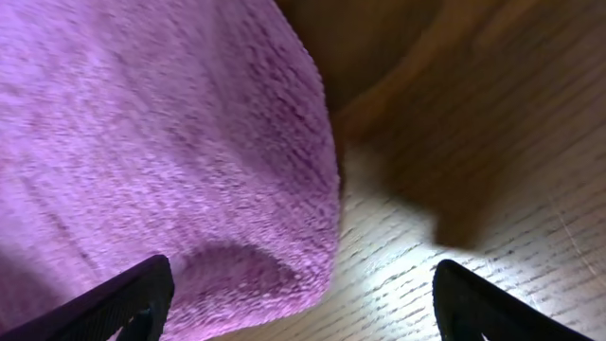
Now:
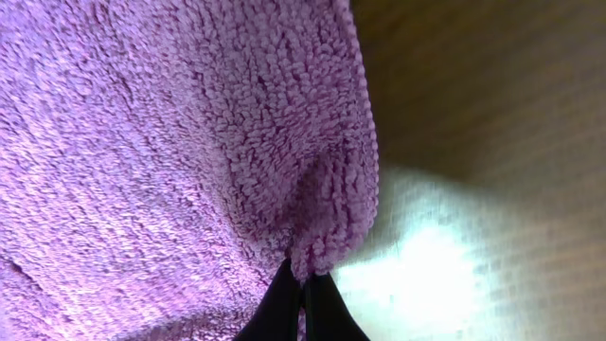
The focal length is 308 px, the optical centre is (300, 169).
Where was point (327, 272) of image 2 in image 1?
on the gripper
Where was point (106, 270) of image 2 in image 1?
out of view
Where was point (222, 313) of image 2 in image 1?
out of view
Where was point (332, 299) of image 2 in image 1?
on the gripper
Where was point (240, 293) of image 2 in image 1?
out of view
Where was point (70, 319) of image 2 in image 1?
out of view
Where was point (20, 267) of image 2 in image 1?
out of view
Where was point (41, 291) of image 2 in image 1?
out of view
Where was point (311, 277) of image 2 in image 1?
on the gripper
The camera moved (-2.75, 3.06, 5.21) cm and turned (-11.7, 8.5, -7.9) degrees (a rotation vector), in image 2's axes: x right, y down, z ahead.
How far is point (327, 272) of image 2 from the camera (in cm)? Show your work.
Same point in image 1: it moves with the camera, so can't triangulate
Depth ≈ 8.3 cm
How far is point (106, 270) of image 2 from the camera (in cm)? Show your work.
Same point in image 1: out of view, so can't triangulate
Depth ≈ 11.9 cm
